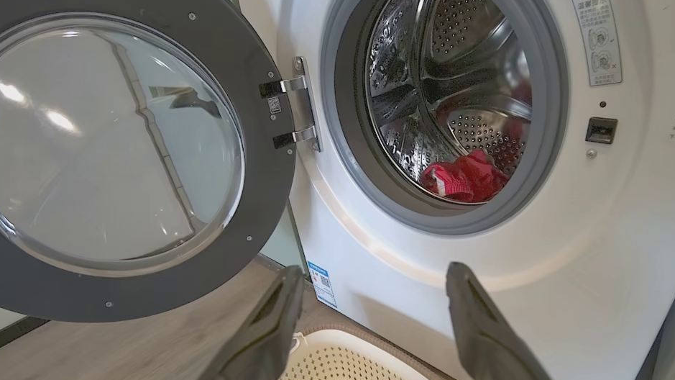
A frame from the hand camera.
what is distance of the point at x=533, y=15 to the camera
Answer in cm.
29.2 centimeters

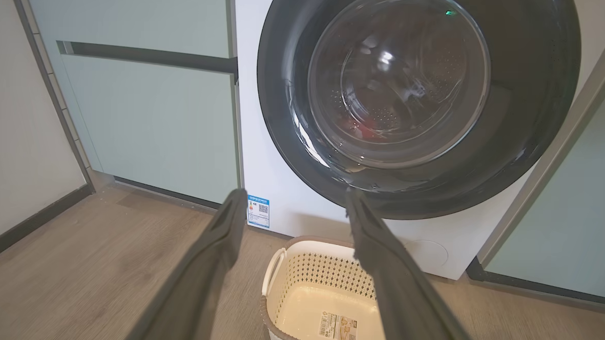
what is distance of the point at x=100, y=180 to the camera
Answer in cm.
93.3 centimeters

